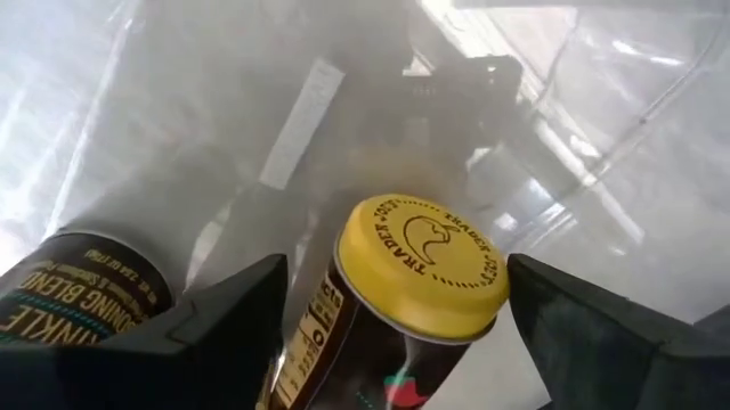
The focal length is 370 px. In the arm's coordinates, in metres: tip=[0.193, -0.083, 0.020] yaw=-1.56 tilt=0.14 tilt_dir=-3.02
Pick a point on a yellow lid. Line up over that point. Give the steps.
Yellow lid: pixel (422, 268)
Spot straight below the gripper: (401, 272)
Error right in the picture ≈ 0.003 m
Error up in the picture ≈ 0.014 m
Picture right, in the arm's axes = (cos(yaw), sin(yaw)) = (cos(-1.56), sin(-1.56)) = (0.011, -1.000)
Picture up, in the arm's axes = (-sin(yaw), cos(yaw)) = (1.000, 0.011)
Move = error right × picture right + error up × picture up = 0.003 × (0.011, -1.000) + 0.014 × (1.000, 0.011) = (0.014, -0.003) m
Target = tip + move = (0.193, -0.083) + (0.014, -0.003) = (0.207, -0.086) m
Length of the move = √(0.014² + (-0.003)²) = 0.014 m
Lined up to begin with (within 0.02 m)? 0.014 < 0.02, so yes
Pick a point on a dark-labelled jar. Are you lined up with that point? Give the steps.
Dark-labelled jar: pixel (80, 296)
Spot straight below the gripper: (401, 272)
Error right in the picture ≈ -0.101 m
Error up in the picture ≈ -0.010 m
Picture right, in the arm's axes = (cos(yaw), sin(yaw)) = (cos(-1.56), sin(-1.56)) = (0.011, -1.000)
Picture up, in the arm's axes = (-sin(yaw), cos(yaw)) = (1.000, 0.011)
Move = error right × picture right + error up × picture up = -0.101 × (0.011, -1.000) + (-0.010) × (1.000, 0.011) = (-0.011, 0.101) m
Target = tip + move = (0.193, -0.083) + (-0.011, 0.101) = (0.182, 0.018) m
Length of the move = √((-0.011)² + 0.101²) = 0.102 m
Lined up (within 0.02 m)? 0.102 ≥ 0.02, so no
